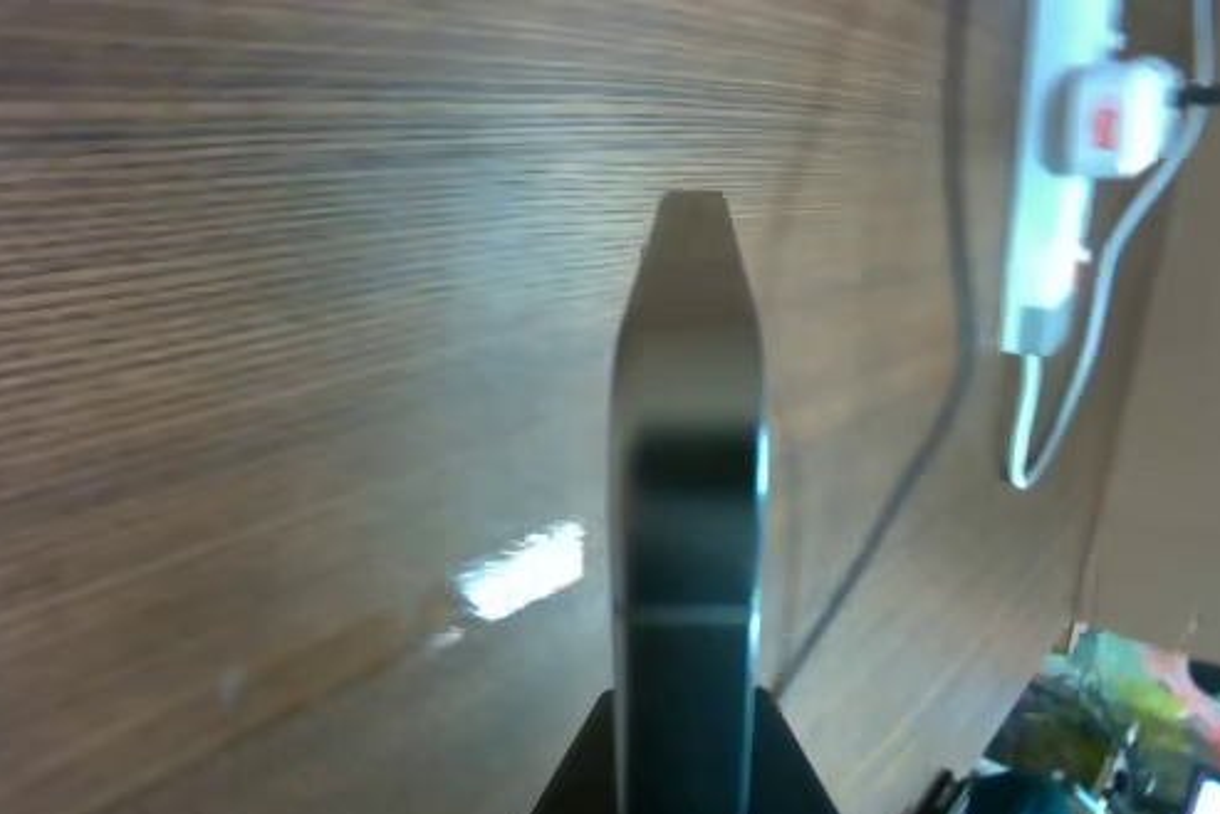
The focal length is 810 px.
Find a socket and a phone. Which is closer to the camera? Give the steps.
Socket: pixel (1050, 206), depth ≈ 40.2 cm
Phone: pixel (689, 498), depth ≈ 5.5 cm
Comparison: 5.5 < 40.2
Closer: phone
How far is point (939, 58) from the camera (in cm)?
30.9
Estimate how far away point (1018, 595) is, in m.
0.65
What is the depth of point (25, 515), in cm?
11.8
